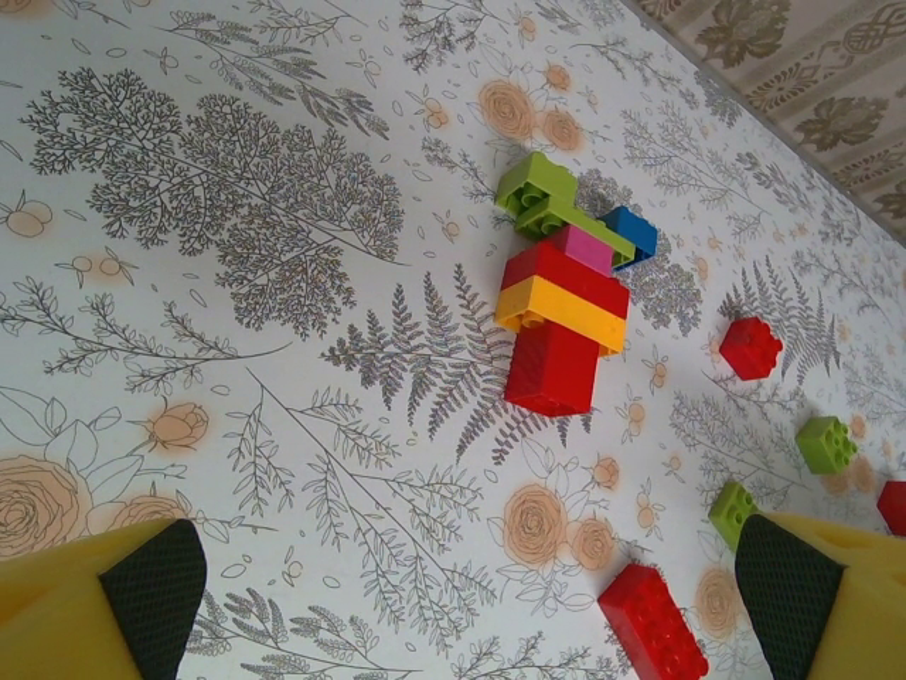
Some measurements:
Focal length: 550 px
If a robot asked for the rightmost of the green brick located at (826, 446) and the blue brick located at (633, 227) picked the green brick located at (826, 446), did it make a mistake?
No.

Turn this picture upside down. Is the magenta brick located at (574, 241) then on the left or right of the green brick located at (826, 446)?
Right.

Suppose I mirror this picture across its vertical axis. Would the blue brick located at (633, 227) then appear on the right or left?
Left.

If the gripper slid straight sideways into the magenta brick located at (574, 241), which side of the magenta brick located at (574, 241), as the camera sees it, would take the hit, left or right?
Left.

